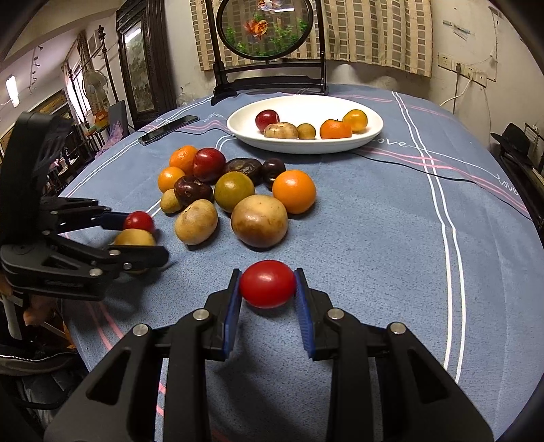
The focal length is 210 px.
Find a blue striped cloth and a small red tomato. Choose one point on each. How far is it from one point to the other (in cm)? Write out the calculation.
Blue striped cloth: pixel (374, 238), depth ~ 15.4 cm
Small red tomato: pixel (268, 284), depth ~ 10.1 cm
Gap in the image plane ~ 8.8 cm
Depth gap = 15.4 - 10.1 = 5.3 cm
Total distance = sqrt(gap in the image plane**2 + depth gap**2) = sqrt(8.8**2 + 5.3**2) = 10.3 cm
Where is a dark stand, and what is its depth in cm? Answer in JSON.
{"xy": [269, 85], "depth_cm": 55.0}
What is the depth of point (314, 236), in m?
0.163
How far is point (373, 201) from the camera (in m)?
0.185
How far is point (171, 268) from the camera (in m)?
0.157
